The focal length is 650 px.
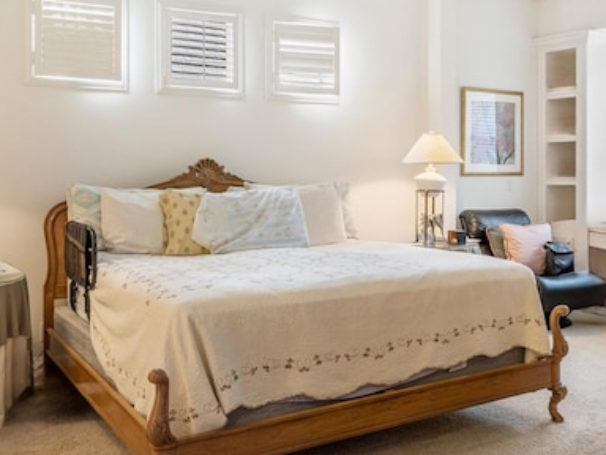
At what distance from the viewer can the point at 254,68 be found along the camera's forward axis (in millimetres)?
4503

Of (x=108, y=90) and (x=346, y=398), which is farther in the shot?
(x=108, y=90)

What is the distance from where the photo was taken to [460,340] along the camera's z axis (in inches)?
113

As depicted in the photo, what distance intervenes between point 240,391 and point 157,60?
8.36 feet

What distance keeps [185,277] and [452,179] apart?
3.25 meters

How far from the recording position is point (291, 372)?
242 cm

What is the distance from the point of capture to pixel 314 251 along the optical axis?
3530 millimetres

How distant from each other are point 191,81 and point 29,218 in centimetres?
136

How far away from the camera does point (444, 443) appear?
292 cm

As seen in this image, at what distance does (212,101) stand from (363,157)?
4.46ft

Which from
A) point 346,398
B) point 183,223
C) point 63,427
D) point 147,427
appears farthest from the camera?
point 183,223

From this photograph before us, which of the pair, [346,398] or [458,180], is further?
[458,180]

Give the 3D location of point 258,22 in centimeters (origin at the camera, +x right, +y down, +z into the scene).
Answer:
(-32, -144, 451)

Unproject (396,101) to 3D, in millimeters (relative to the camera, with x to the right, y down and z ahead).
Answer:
(757, -1019, 5253)

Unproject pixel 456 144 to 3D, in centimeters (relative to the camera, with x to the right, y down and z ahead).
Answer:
(129, -70, 550)

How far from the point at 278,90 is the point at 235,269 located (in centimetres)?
204

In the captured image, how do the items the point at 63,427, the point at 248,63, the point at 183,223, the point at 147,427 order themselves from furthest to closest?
1. the point at 248,63
2. the point at 183,223
3. the point at 63,427
4. the point at 147,427

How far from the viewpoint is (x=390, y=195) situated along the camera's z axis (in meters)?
5.25

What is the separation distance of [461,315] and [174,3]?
2703 mm

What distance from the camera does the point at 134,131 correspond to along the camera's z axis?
4.04m

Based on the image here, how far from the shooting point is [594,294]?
503 centimetres

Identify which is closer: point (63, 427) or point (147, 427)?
point (147, 427)

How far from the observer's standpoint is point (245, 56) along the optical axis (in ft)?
14.6
